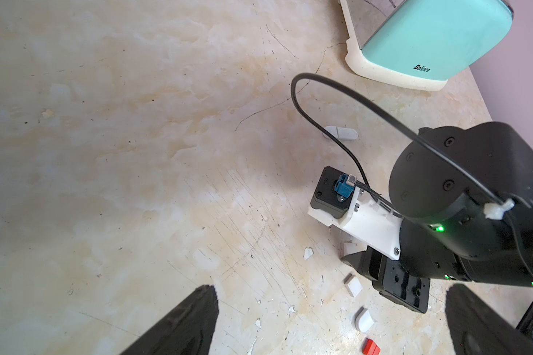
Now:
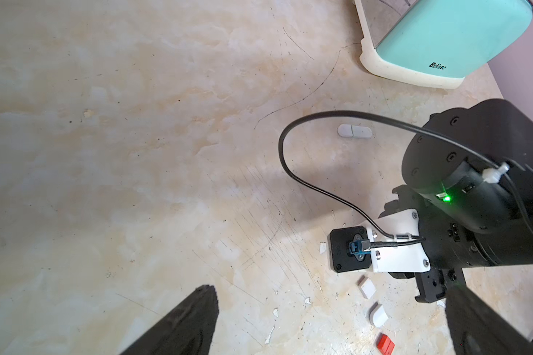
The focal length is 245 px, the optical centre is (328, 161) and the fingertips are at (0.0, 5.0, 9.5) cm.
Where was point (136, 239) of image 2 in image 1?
[103, 251]
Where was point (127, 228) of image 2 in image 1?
[92, 240]
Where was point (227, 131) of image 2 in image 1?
[206, 132]
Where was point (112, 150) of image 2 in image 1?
[76, 153]
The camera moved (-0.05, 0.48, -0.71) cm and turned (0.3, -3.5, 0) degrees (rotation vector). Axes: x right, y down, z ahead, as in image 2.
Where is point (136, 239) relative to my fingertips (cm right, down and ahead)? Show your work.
Match in image 1: (103, 251)
Lens distortion: small
Corrected for the turn = (103, 251) rotated by (-0.3, 3.5, 0) degrees = (129, 248)
Disparity in y = 248 - 239 = 9 px, too small to triangulate
Estimated depth ≈ 21.2 cm
Right of the camera ≈ -16.7 cm
Down from the camera ≈ 6.3 cm
Offset = (right, down, depth) - fingertips = (-16.7, 6.3, 21.2) - (0.0, 5.0, 9.5) = (-16.7, 1.3, 11.7) cm
Between the fingers? no
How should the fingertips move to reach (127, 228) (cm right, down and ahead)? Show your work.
Match in image 1: (92, 240)
Lens distortion: small
Corrected for the turn = (92, 240) rotated by (-0.3, 3.5, 0) degrees = (119, 237)
Disparity in y = 237 - 228 = 9 px, too small to triangulate
Estimated depth ≈ 21.1 cm
Right of the camera ≈ -17.4 cm
Down from the camera ≈ 5.5 cm
Offset = (right, down, depth) - fingertips = (-17.4, 5.5, 21.1) - (0.0, 5.0, 9.5) = (-17.4, 0.5, 11.6) cm
Between the fingers? no
